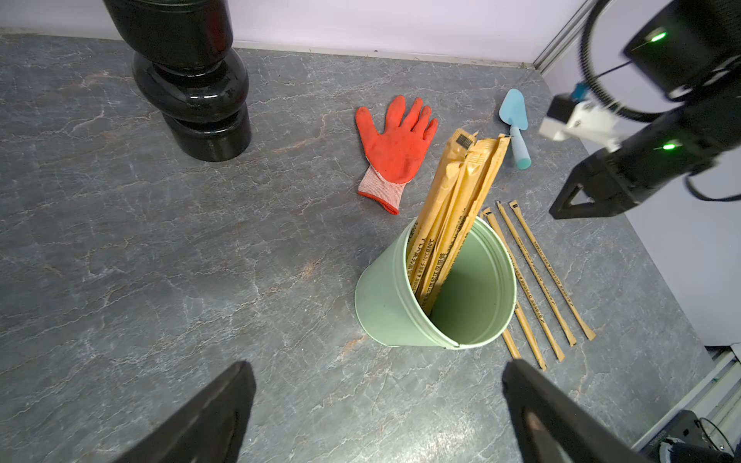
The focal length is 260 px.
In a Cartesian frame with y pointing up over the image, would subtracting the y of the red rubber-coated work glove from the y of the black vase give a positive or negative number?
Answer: positive
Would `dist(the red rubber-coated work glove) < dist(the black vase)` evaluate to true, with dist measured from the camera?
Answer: no
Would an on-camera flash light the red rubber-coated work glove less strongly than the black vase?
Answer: yes
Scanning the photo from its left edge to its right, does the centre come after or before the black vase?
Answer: after
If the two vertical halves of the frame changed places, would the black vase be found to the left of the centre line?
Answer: no
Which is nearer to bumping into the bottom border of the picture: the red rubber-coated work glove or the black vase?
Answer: the red rubber-coated work glove
